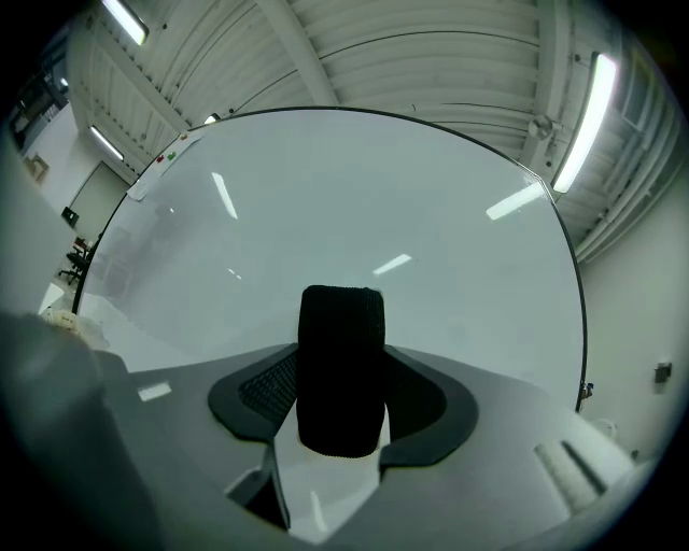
nearer of the eraser at (341, 345) and pixel (297, 158): the eraser at (341, 345)
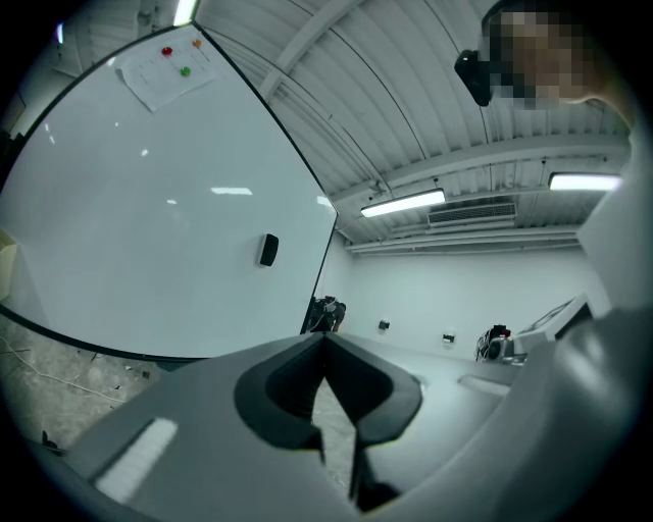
nearer of the eraser at (266, 249) and pixel (324, 281): the eraser at (266, 249)
